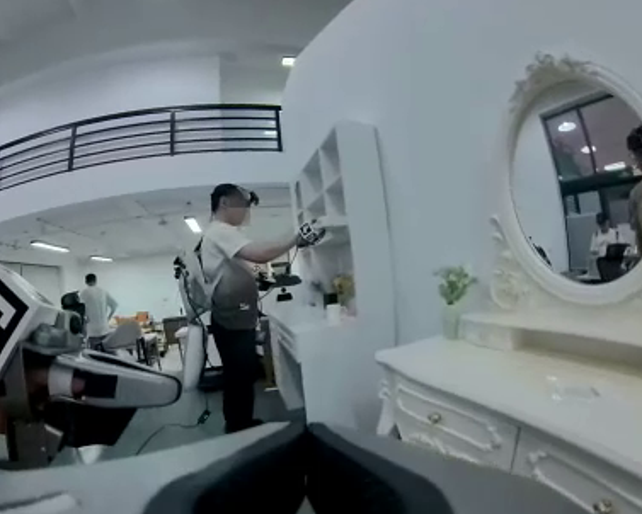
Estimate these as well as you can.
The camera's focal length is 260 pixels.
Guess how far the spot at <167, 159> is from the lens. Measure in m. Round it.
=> 3.5
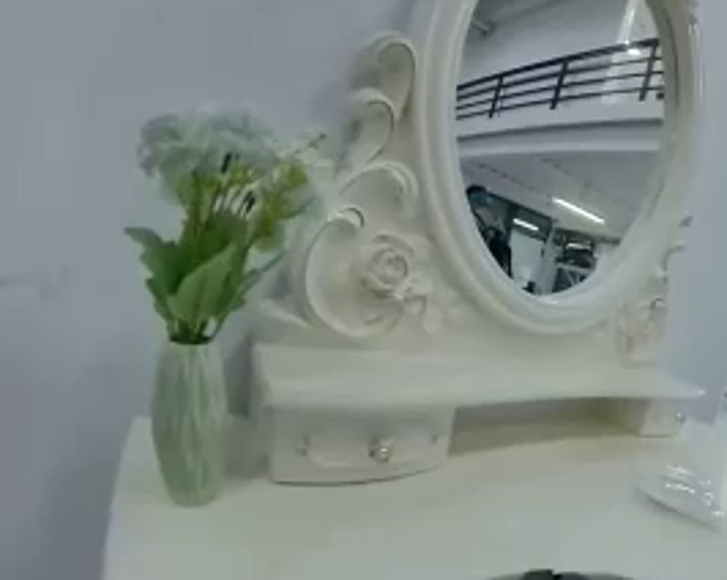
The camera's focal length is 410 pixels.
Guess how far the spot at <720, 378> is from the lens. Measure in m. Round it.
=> 0.9
